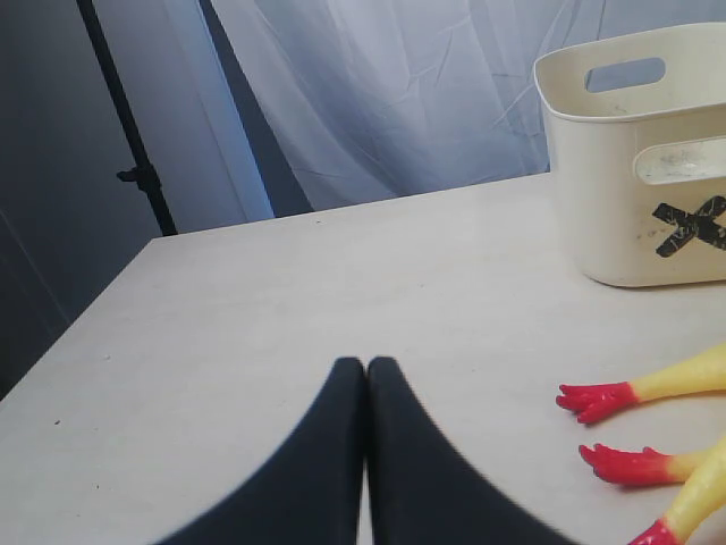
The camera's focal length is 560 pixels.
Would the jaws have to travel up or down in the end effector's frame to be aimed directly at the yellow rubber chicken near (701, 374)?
down
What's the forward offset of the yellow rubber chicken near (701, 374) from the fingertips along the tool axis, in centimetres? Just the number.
18.5
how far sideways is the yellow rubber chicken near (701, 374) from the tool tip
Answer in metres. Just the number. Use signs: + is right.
+0.199
